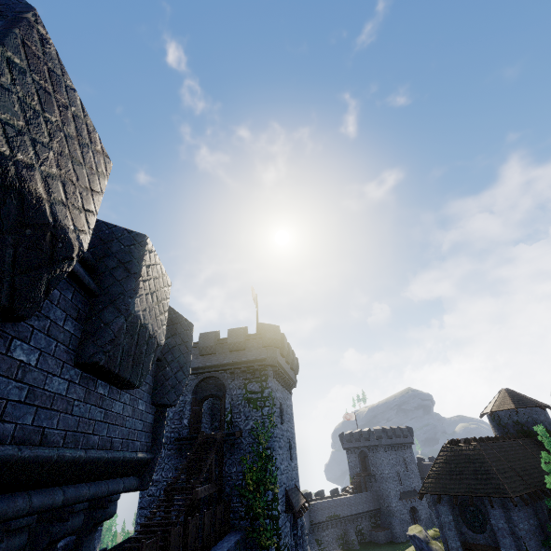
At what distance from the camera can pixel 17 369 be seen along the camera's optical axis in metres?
2.48

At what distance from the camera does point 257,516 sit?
18.6 meters

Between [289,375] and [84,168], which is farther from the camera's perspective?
[289,375]

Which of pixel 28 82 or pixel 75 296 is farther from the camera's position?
pixel 75 296

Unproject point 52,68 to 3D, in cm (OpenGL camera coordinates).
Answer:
(-167, 154, -225)

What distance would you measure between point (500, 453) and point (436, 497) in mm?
6226

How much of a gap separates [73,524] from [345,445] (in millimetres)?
71904

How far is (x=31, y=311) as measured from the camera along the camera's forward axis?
2254 millimetres

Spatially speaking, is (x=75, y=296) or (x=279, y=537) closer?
(x=75, y=296)

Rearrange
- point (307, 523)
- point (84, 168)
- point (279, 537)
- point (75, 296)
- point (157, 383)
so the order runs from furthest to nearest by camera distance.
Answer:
point (307, 523) > point (279, 537) > point (157, 383) > point (75, 296) > point (84, 168)

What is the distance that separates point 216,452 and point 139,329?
818 inches

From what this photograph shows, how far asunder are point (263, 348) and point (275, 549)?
12.1 meters

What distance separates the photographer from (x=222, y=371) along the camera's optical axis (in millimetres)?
23872

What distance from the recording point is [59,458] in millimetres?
2865

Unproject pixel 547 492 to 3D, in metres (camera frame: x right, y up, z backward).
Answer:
(20.27, -16.20, -22.02)

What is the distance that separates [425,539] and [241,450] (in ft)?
57.7

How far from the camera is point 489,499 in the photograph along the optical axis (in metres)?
20.6

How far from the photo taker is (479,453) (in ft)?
75.6

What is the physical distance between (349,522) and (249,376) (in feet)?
152

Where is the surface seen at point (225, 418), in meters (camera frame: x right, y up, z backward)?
(-3.72, -10.57, -22.05)

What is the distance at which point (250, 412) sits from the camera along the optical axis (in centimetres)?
2186

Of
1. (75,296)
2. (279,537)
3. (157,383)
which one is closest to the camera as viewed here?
(75,296)

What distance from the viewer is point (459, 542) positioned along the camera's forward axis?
2173 cm
